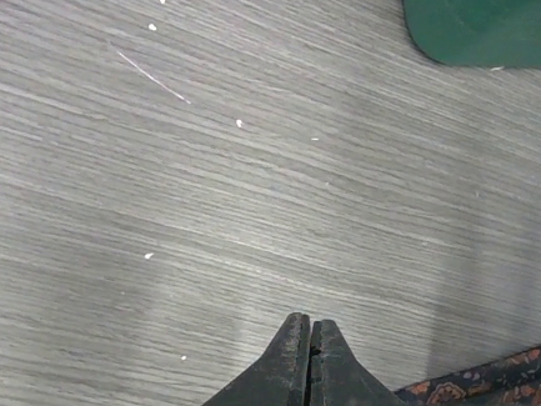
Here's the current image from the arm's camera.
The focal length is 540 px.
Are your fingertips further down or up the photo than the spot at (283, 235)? The fingertips are further down in the photo.
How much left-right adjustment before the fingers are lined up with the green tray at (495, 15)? Close to 7.8 cm to the right.
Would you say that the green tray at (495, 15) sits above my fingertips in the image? Yep.
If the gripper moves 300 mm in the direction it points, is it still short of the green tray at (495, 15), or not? Nope
